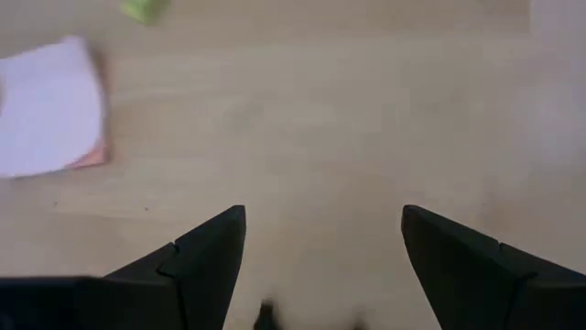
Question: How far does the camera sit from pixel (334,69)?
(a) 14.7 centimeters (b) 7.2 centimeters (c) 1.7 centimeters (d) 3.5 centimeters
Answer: a

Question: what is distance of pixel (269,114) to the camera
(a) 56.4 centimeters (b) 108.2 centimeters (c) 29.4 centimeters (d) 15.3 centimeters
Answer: d

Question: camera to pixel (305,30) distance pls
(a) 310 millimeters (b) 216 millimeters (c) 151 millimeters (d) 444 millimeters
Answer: c

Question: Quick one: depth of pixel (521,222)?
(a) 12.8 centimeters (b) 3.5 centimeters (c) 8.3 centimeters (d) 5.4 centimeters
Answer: a

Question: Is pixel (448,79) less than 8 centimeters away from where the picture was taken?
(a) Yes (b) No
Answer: b

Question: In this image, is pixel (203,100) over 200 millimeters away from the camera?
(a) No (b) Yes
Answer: a

